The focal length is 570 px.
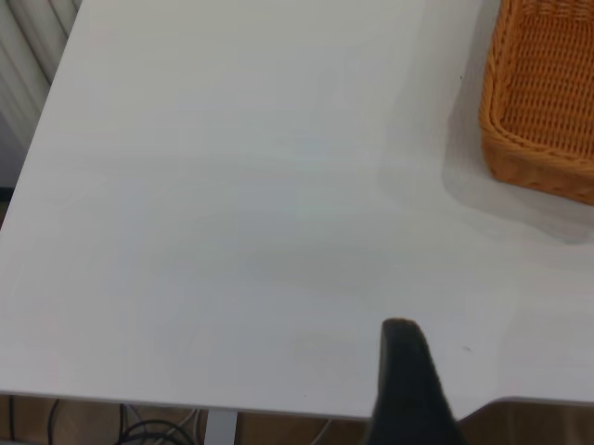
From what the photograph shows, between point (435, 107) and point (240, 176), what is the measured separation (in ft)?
0.705

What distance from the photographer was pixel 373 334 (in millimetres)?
479

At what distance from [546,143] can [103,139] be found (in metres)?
0.432

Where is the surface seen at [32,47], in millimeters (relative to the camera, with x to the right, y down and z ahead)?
(-376, -253, 799)

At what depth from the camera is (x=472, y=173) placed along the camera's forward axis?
0.552 meters

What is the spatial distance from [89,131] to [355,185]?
272mm

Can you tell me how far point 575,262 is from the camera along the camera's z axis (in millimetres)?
509

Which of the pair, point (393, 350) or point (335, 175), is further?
point (335, 175)

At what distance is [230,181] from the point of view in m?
0.548

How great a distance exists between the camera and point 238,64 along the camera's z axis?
0.615 meters

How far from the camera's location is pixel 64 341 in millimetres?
475

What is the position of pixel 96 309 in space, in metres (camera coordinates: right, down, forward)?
(-0.177, 0.068, 0.488)

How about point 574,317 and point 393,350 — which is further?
point 574,317

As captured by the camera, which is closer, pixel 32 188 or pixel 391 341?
pixel 391 341

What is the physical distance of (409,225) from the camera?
52.6cm

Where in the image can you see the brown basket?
(548, 103)

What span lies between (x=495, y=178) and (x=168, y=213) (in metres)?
0.312

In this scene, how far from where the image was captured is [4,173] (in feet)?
3.584
